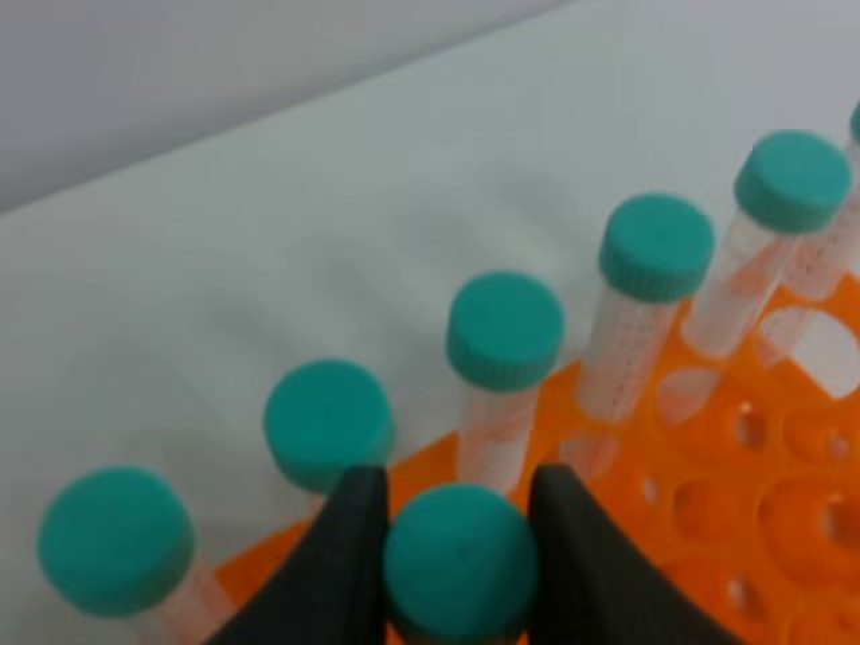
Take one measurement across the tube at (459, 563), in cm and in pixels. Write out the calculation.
Real size ≈ 2.0 cm
Endpoints: (383, 563), (538, 563)
Apparent size = 538 − 383 = 155 px
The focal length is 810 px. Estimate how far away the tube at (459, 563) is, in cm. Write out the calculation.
Depth = focal length × real size ÷ apparent size = 810 × 2.0 ÷ 155 = 10.5 cm
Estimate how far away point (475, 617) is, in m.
0.099
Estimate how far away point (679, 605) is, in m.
0.084
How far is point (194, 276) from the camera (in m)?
0.295
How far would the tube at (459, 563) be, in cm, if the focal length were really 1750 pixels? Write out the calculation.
Depth = focal length × real size ÷ apparent size = 1750 × 2.0 ÷ 155 = 22.6 cm
